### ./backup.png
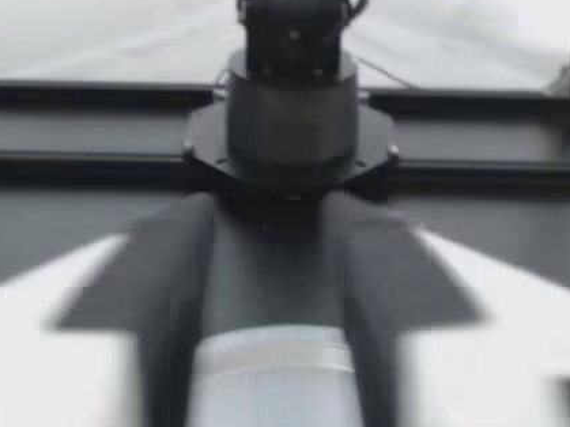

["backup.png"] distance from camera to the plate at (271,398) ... 21.8 inches
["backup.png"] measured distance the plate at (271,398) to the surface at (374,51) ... 24.7 inches
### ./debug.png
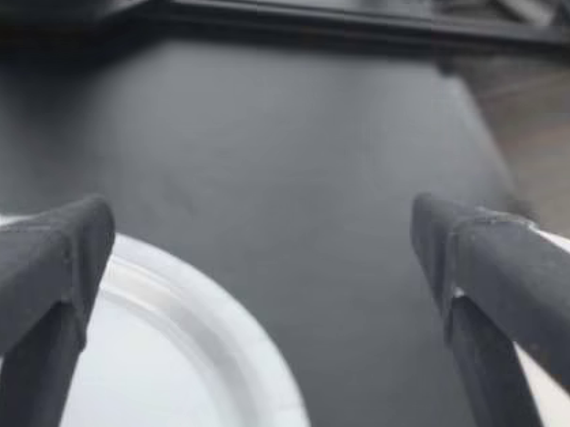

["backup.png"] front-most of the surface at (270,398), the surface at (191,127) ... the surface at (270,398)
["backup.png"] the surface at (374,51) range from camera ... 42.5 inches
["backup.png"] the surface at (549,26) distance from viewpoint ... 39.9 inches
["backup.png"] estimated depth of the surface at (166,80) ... 41.4 inches
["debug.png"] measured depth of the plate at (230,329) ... 16.8 inches
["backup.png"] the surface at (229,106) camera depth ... 31.1 inches
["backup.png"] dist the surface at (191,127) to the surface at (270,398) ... 14.3 inches
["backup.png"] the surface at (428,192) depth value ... 31.2 inches
